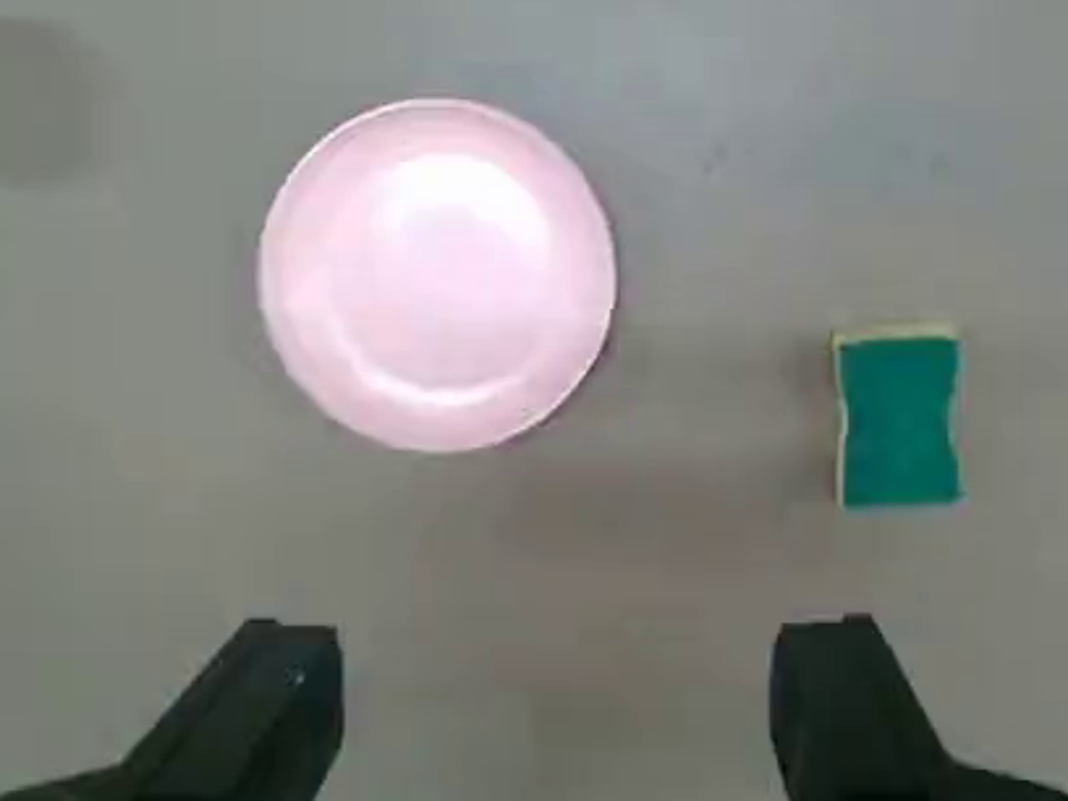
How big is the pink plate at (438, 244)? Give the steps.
Real size ≈ 20.1 cm
Edges: (260, 276), (613, 276)
Size in pixels = 613 - 260 = 353 px
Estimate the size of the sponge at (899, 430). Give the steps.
Real size ≈ 10.2 cm
Edges: (895, 326), (902, 504)
Size in pixels = √((902 - 895)² + (504 - 326)²) = 178 px
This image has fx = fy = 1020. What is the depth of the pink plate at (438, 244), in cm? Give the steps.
Depth = focal length × real size / size in pixels = 1020 × 20.1 / 353 = 58.1 cm
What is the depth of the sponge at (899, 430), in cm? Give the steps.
Depth = focal length × real size / size in pixels = 1020 × 10.2 / 178 = 58.4 cm
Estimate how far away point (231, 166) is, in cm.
58.5
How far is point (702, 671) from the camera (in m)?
0.616
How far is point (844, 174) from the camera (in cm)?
58.1
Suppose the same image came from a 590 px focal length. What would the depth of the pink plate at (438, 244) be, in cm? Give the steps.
Depth = focal length × real size / size in pixels = 590 × 20.1 / 353 = 33.6 cm
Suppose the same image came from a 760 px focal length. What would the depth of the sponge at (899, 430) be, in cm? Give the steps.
Depth = focal length × real size / size in pixels = 760 × 10.2 / 178 = 43.6 cm
